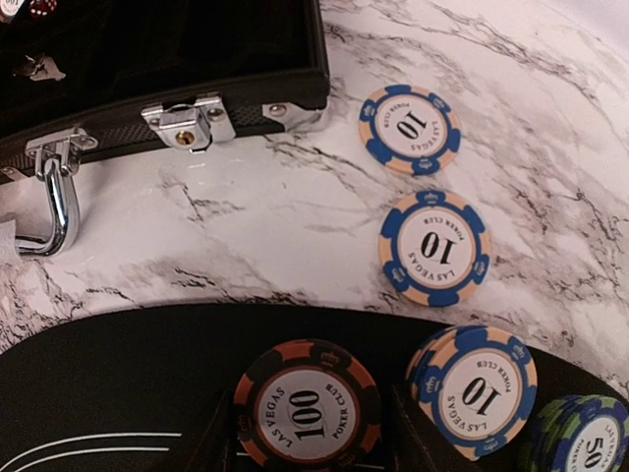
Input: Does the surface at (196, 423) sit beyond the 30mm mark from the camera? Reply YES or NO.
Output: YES
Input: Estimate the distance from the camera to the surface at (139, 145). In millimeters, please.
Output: 117
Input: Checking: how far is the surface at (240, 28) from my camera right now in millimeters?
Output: 114
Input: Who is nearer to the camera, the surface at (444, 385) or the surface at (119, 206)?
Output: surface at (444, 385)
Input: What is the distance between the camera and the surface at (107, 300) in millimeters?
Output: 110
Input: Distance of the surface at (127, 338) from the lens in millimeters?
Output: 104
